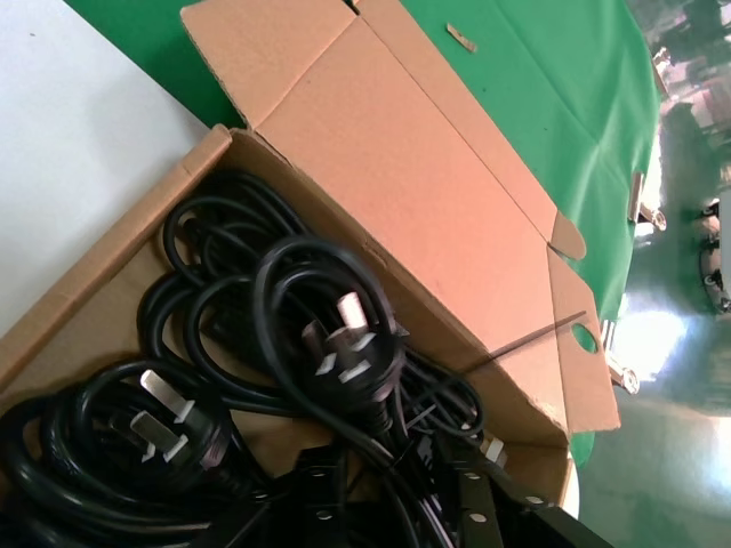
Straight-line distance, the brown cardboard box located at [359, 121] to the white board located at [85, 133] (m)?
0.122 metres
